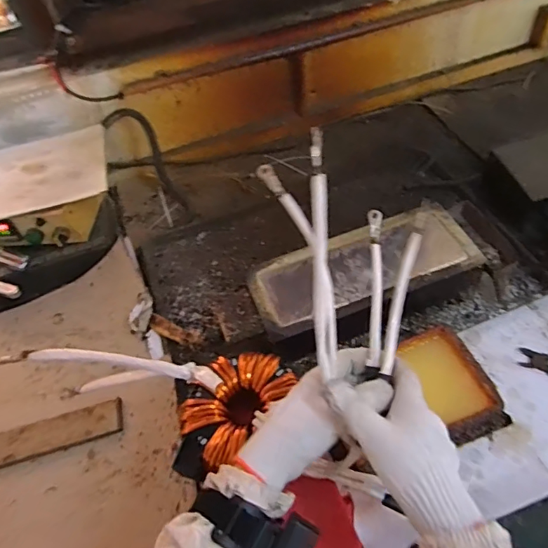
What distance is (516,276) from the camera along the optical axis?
76.9 centimetres

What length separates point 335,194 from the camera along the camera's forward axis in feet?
3.00

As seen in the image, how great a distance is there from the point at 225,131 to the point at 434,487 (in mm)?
928

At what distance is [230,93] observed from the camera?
1.03m

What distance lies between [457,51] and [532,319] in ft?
2.34

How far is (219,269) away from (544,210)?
1.937ft

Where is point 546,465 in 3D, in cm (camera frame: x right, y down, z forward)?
(34.0, 23.8, 59.8)

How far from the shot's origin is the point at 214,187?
1018 mm

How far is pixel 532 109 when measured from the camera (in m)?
1.08

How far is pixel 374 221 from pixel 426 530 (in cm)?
26.9

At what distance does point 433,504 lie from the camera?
0.34 metres

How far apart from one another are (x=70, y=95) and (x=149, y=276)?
0.36 meters

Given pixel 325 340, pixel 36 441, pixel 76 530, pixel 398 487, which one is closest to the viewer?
pixel 398 487

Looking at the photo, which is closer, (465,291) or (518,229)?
(465,291)

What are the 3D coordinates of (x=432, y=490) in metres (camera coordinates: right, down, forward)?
(0.113, 0.154, 0.346)

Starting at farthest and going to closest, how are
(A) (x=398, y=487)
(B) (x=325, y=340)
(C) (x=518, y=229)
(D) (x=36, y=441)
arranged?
(C) (x=518, y=229), (D) (x=36, y=441), (B) (x=325, y=340), (A) (x=398, y=487)

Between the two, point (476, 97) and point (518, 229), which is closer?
point (518, 229)

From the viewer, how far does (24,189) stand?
86.4 centimetres

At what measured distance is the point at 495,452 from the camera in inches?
24.37

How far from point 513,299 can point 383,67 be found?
0.63 meters

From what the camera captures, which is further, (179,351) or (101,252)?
(101,252)

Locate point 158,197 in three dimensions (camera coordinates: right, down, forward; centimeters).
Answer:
(-24.6, -16.4, 102.9)

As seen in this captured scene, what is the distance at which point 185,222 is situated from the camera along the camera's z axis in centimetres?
96.5
